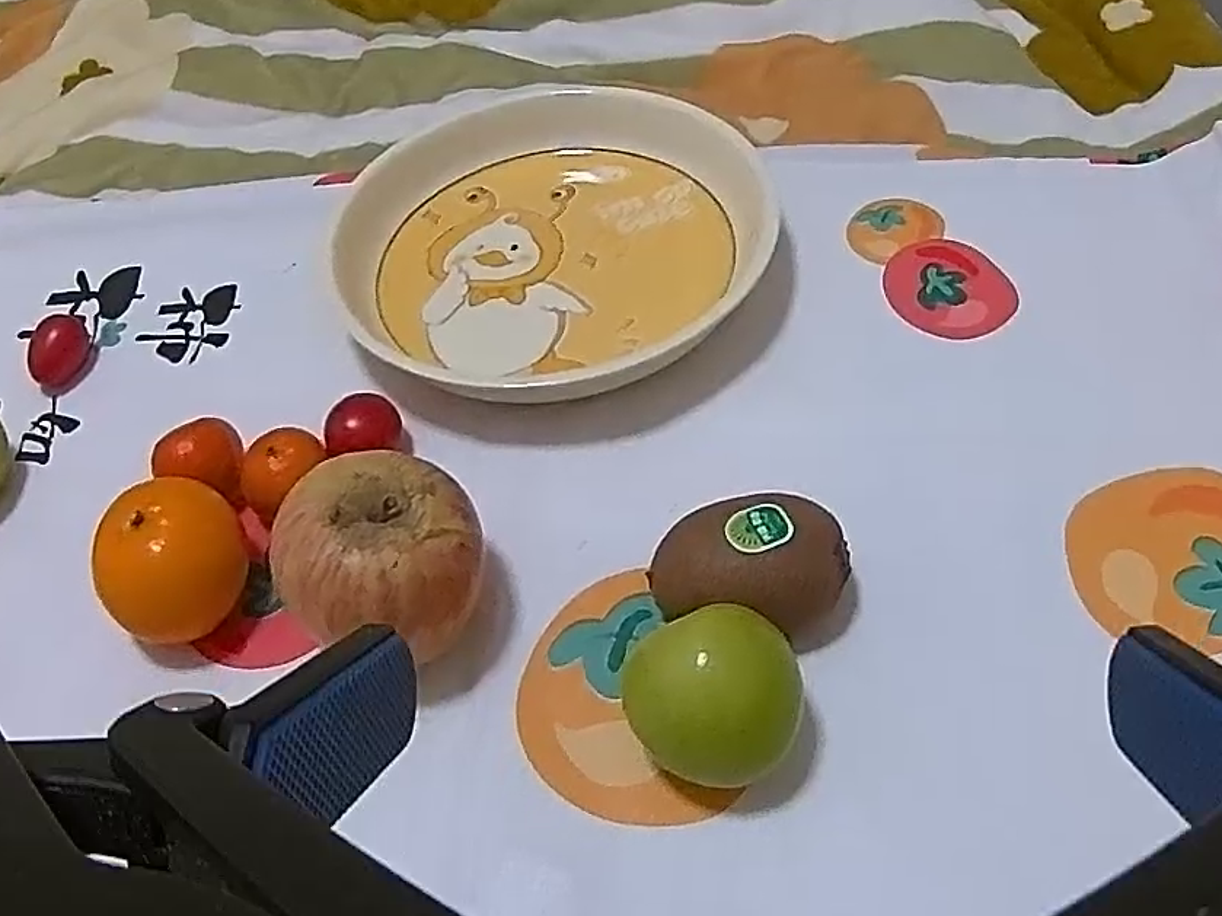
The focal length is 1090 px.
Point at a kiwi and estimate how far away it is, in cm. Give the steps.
Pixel: (753, 555)
Edges: (657, 545), (850, 574)
Apparent size = sqrt((850 - 657)**2 + (574 - 545)**2) = 195 px
True size ~ 6.4 cm
Depth = focal length * true size / apparent size = 1090 * 6.4 / 195 = 35.8 cm
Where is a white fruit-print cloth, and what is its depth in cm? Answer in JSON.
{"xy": [1030, 504], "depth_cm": 39.8}
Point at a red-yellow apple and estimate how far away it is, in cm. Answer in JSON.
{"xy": [377, 555], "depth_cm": 31.3}
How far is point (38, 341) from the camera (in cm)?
43.0
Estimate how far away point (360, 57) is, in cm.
94.8
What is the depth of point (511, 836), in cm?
31.2
